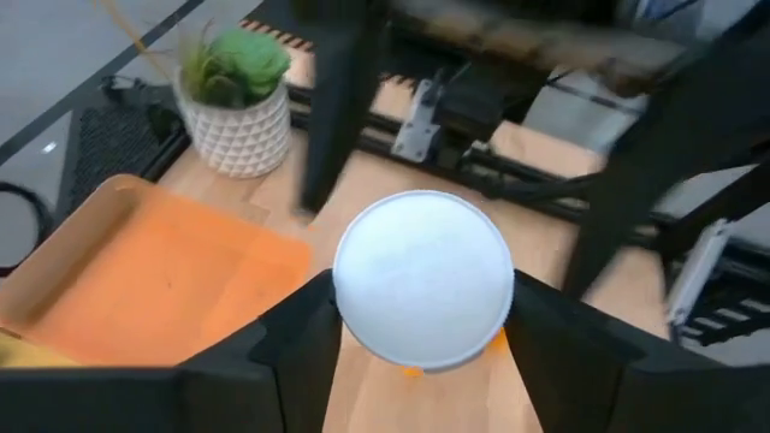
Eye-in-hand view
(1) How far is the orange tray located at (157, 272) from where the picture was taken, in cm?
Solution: 45.5 centimeters
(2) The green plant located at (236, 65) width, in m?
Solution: 0.114 meters
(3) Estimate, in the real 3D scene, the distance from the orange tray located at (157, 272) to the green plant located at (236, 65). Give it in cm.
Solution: 25.7 centimeters
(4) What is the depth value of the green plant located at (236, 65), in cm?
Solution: 43.7 centimeters
